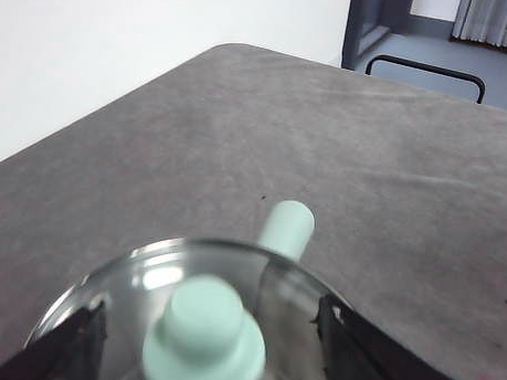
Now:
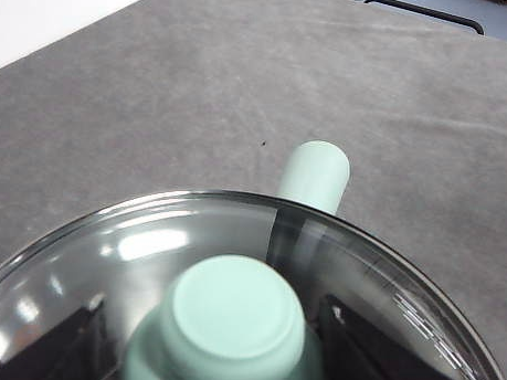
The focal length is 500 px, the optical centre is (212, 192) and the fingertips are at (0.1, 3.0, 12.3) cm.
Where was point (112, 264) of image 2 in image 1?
[139, 292]
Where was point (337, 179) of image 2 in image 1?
[302, 231]
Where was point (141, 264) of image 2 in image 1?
[159, 291]
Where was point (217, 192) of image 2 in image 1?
[208, 241]
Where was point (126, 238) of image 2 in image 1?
[147, 274]
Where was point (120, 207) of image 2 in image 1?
[142, 252]
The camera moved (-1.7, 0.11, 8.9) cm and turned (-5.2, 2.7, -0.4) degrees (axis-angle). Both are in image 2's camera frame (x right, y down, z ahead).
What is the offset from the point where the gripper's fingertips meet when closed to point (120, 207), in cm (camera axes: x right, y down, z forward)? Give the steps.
In image 1: (142, 252)
Lens distortion: small
Without the rotation = (142, 252) rotated by (5.2, -2.7, 0.4) degrees = (118, 206)
Disparity in x = 118 - 120 = -2 px, too small to triangulate
Estimated depth ≈ 18.6 cm
Right of the camera = (x - centre x) * depth / focal length = (120 - 212) * 18.6 / 500 = -3.4 cm
Down from the camera = (y - centre y) * depth / focal length = (207 - 192) * 18.6 / 500 = 0.6 cm
From the fingertips = (right, down, depth) - fingertips = (-3.4, 0.6, 18.6) - (0.1, 3.0, 12.3) = (-3.5, -2.4, 6.3) cm
Between the fingers? no
